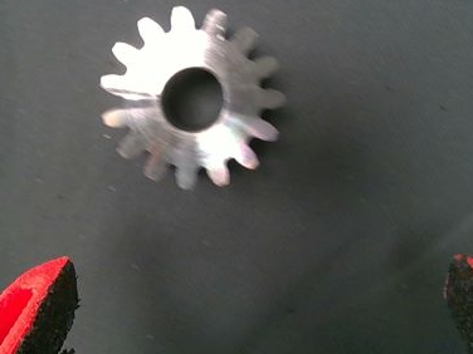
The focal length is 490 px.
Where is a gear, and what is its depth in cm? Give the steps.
Position in the image: (175, 52)
Edge pixels: (187, 11), (198, 172)
Apparent span = √((198 - 187)² + (172 - 11)²) = 161 px
Actual span ≈ 3.6 cm
Distance = focal length × actual span / apparent span = 490 × 3.6 / 161 = 11.0 cm
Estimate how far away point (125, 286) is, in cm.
14.1
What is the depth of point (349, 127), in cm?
13.6
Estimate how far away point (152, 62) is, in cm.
10.9
